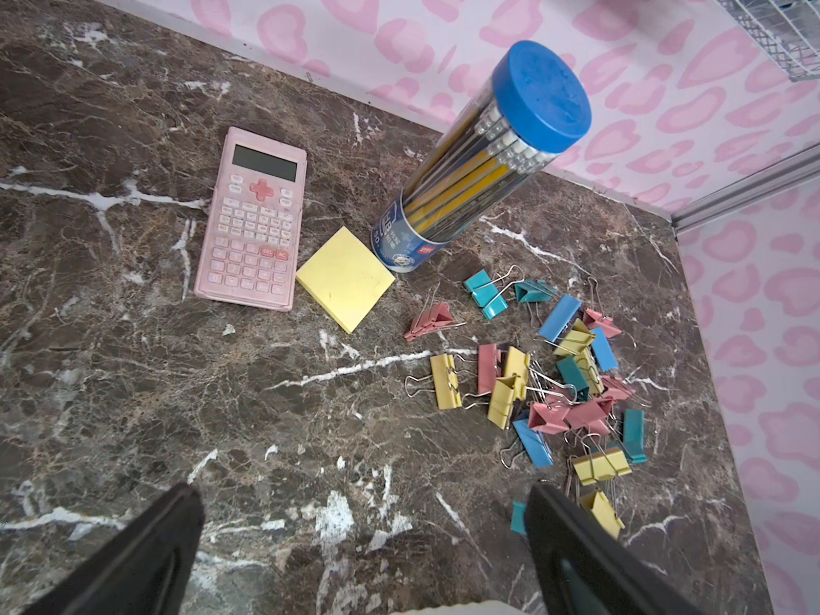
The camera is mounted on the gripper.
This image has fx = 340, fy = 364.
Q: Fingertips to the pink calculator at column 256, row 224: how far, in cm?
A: 27.1cm
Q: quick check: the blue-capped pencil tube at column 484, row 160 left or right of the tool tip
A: right
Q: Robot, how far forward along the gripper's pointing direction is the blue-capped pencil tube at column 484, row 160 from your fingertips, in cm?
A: 18.8cm
